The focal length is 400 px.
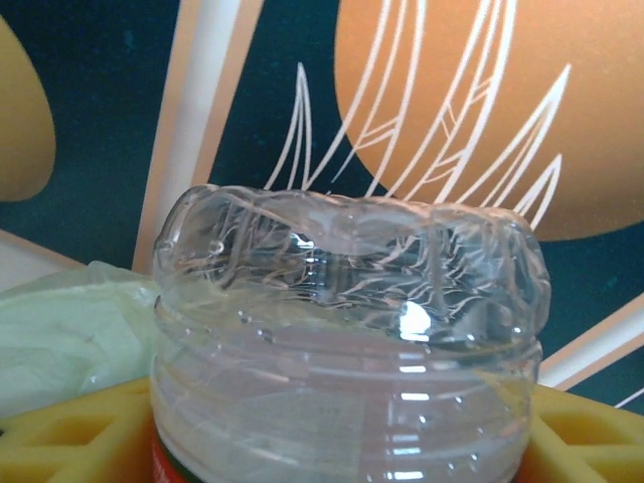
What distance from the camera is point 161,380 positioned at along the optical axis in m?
0.08

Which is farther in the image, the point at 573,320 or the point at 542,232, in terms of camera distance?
the point at 573,320

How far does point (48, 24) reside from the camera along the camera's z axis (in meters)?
0.23

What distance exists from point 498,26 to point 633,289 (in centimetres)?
20.7

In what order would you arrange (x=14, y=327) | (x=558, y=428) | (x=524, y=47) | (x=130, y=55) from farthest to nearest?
1. (x=130, y=55)
2. (x=524, y=47)
3. (x=14, y=327)
4. (x=558, y=428)

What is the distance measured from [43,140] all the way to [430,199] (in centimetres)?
27.4

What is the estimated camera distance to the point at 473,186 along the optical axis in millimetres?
250

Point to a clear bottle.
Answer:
(347, 332)

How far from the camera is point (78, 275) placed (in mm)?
140

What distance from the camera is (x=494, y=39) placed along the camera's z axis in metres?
0.20

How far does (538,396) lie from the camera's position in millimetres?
76

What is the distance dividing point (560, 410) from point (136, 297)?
13.6 centimetres

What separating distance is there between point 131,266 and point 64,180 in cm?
8.8

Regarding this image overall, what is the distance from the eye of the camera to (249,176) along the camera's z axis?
27.2 centimetres

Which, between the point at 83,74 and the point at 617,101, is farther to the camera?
the point at 83,74

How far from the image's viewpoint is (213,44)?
0.22 m

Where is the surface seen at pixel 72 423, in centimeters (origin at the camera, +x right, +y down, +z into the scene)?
(-4.4, 3.2, 7.0)

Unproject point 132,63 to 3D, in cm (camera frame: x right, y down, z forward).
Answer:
(-11.4, -10.9, 23.8)
